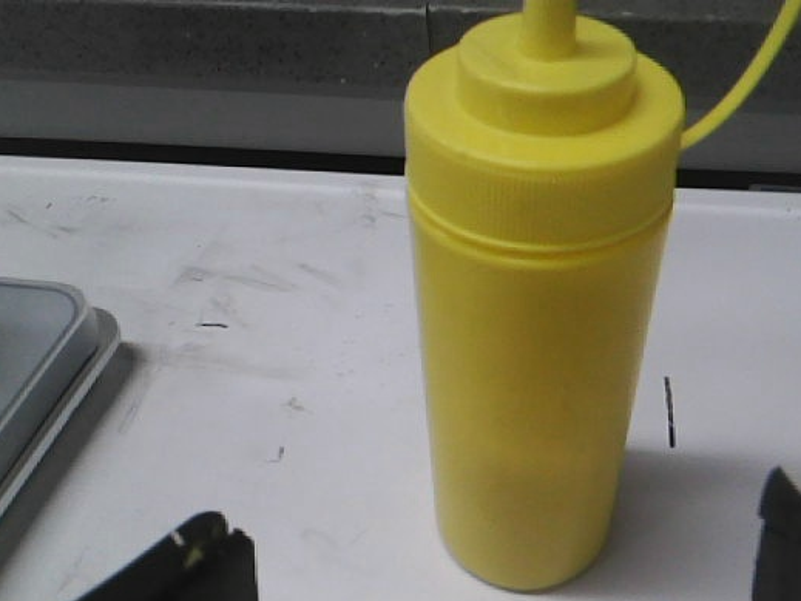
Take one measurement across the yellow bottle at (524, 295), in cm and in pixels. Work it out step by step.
Real size ≈ 5.6 cm
Endpoints: (419, 295), (652, 295)
Size in pixels = 652 − 419 = 233 px
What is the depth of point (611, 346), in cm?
18.2
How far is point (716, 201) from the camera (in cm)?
41.7
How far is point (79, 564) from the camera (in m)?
0.27
